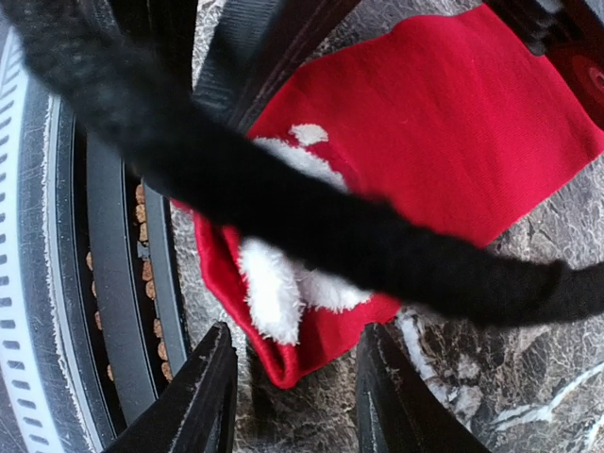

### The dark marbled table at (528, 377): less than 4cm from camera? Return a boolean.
False

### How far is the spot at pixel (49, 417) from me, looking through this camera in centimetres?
10.9cm

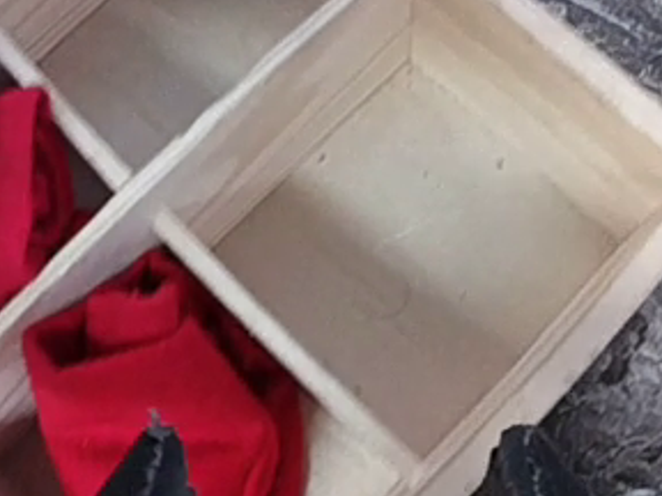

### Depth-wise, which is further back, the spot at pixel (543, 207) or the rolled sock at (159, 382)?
The spot at pixel (543, 207)

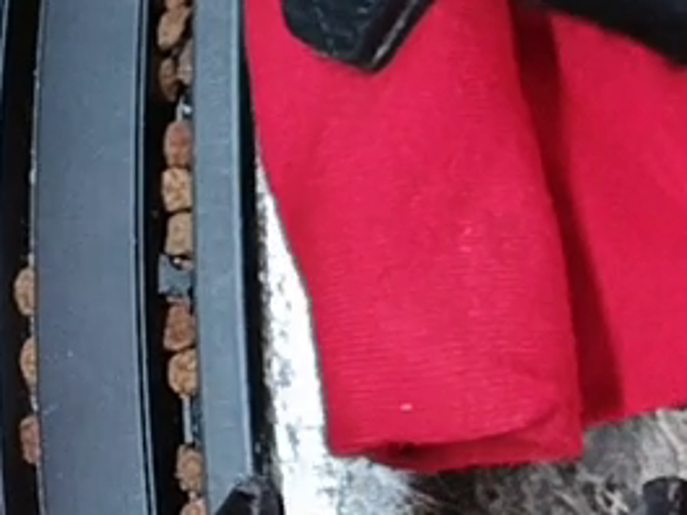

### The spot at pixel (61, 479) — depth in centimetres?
14.1cm

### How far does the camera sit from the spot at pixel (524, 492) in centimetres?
12.5cm

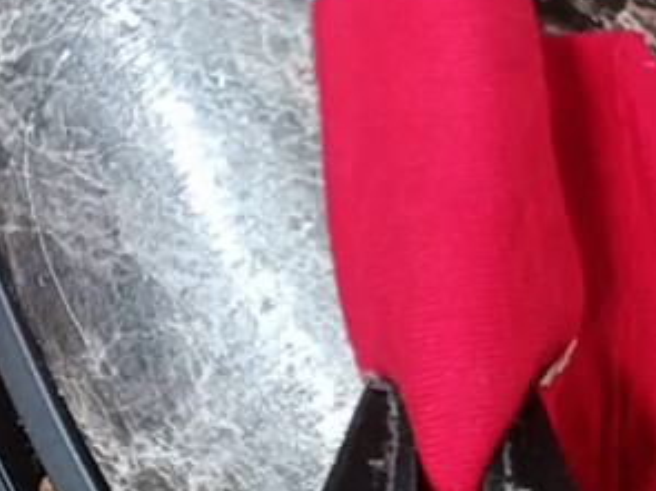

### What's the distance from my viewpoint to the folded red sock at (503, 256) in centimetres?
7.5cm

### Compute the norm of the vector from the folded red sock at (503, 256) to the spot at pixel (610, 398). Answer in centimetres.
3.4cm

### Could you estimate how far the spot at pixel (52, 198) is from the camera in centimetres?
12.8cm

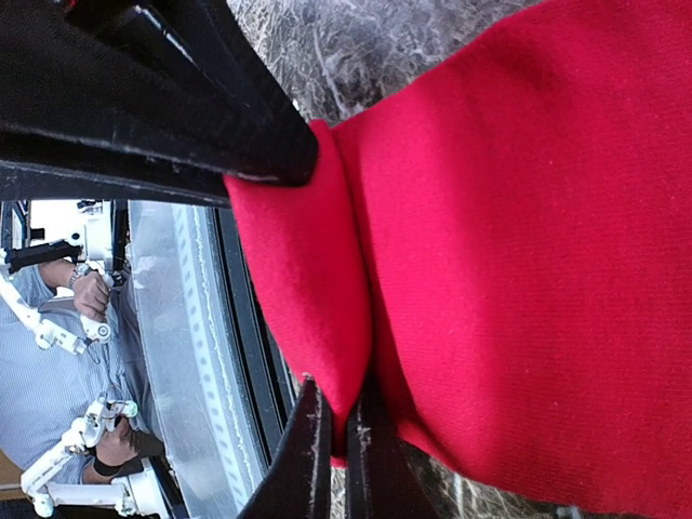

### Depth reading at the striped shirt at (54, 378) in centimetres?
71.8cm

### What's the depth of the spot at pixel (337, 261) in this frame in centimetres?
7.8cm

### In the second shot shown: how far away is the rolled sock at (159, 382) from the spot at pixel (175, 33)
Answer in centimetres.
10.4cm

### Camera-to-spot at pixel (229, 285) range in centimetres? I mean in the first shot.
8.2cm

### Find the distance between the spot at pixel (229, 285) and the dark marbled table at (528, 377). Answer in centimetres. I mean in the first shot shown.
11.6cm

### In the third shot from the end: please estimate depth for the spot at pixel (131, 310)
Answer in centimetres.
14.2cm

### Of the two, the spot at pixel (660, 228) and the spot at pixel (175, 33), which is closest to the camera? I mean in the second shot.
The spot at pixel (660, 228)

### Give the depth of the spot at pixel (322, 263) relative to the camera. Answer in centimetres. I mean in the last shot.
7.6cm

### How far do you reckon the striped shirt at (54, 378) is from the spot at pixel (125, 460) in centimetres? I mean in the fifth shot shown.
27.3cm

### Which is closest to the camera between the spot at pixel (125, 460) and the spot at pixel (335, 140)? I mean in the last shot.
The spot at pixel (335, 140)

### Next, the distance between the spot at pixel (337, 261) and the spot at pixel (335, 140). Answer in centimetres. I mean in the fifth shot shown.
3.2cm

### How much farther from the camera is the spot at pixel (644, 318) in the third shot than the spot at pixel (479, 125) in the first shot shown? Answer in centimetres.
2.3cm

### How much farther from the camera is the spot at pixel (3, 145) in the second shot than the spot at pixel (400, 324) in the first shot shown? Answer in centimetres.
3.6cm

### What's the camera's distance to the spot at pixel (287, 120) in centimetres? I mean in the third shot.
11.6cm

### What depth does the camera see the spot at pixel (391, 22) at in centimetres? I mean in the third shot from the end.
10.5cm

